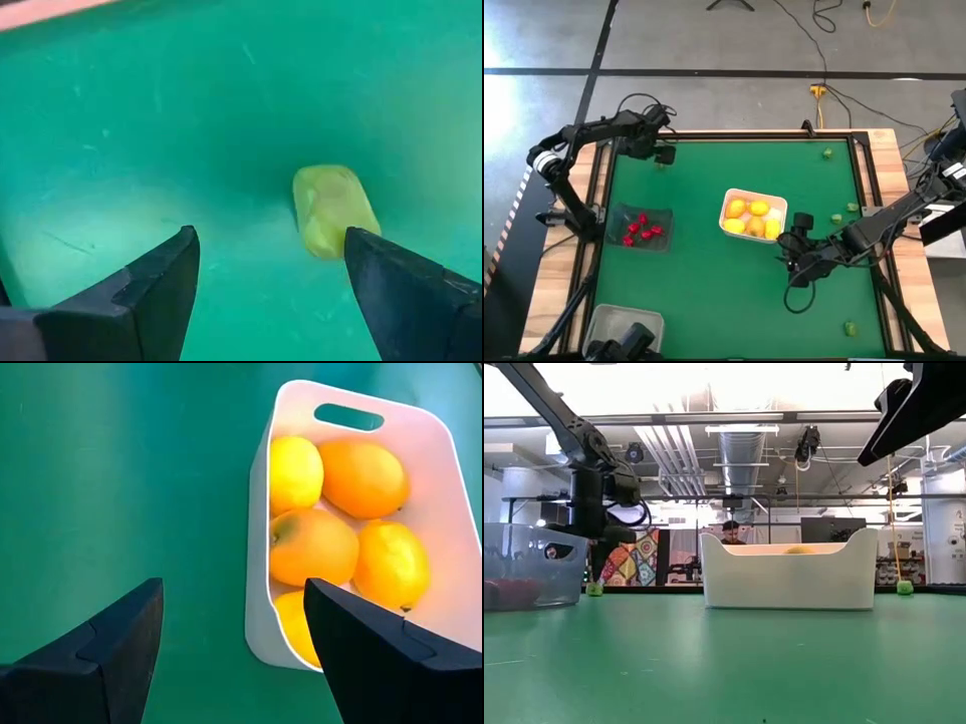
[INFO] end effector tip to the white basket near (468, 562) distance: 21.7 cm
